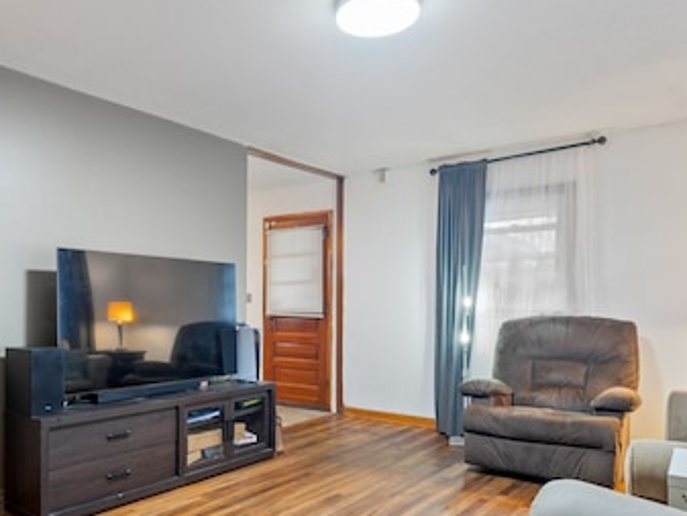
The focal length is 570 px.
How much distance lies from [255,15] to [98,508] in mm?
2588

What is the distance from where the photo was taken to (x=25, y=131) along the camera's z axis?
309cm

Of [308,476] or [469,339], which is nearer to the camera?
[308,476]

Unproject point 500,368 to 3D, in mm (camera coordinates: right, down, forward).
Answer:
(1170, 863, 4478)

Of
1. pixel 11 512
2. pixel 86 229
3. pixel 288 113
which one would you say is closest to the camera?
pixel 11 512

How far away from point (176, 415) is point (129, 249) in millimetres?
1147

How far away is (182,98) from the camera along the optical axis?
3.62m

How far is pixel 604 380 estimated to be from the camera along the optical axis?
4165 mm

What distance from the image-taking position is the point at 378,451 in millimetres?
4333

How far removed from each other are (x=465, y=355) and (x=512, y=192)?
1396 mm

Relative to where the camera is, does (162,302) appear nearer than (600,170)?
Yes

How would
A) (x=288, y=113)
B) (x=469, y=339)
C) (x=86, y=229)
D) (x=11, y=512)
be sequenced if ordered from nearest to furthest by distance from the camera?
(x=11, y=512)
(x=86, y=229)
(x=288, y=113)
(x=469, y=339)

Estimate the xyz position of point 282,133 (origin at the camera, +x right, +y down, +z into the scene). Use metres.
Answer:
(-0.50, -0.94, 4.46)

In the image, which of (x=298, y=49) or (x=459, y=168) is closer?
(x=298, y=49)

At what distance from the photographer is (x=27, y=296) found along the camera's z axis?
3.01 m

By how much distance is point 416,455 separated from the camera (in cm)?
427

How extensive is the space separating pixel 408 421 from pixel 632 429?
5.90 ft

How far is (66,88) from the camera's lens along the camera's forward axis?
10.9ft

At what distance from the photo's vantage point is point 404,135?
464 centimetres

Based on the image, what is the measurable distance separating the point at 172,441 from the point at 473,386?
2098mm

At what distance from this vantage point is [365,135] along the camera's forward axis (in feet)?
15.1

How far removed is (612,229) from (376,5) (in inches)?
118

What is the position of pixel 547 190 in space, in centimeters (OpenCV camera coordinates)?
(157, -50, 483)
